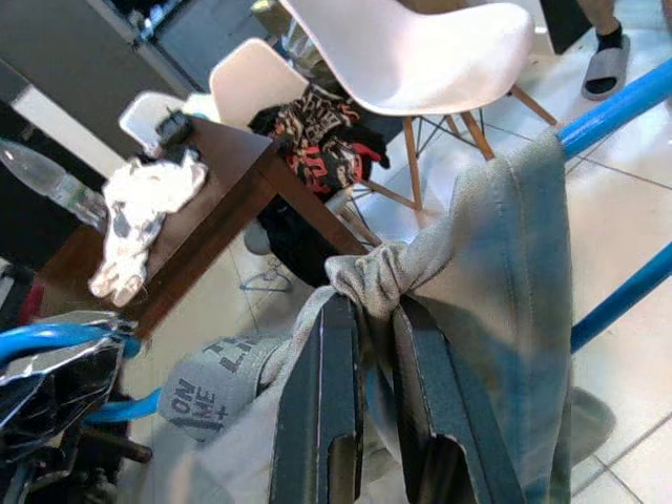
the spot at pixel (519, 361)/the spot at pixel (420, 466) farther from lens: The spot at pixel (519, 361)
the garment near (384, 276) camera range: 3.8 inches
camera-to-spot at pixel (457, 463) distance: 2.5 inches
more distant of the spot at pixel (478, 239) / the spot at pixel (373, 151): The spot at pixel (373, 151)
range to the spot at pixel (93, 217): 41.8 inches
